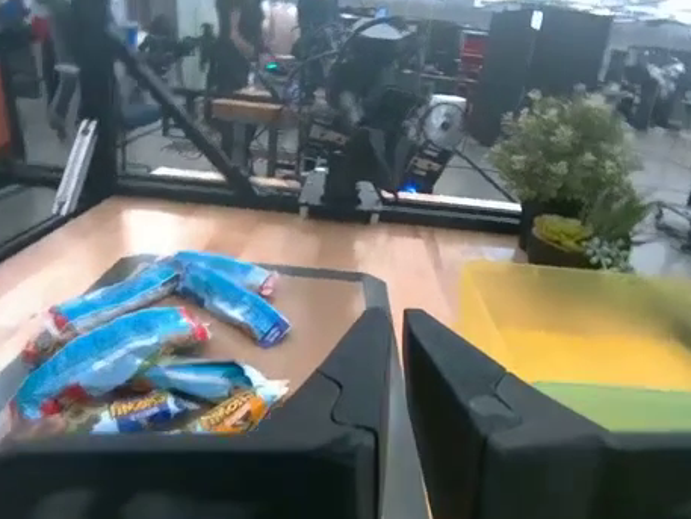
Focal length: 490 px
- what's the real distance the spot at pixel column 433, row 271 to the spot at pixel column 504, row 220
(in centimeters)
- about 24.3 centimeters
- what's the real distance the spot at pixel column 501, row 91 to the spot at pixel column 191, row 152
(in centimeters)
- about 449.8 centimeters
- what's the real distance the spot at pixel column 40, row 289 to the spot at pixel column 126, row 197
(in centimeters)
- about 32.4 centimeters
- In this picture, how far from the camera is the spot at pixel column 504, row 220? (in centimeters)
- about 78.3 centimeters
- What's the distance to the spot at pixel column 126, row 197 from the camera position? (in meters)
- about 0.762 meters
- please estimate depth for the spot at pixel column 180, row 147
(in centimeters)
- about 79.5 centimeters
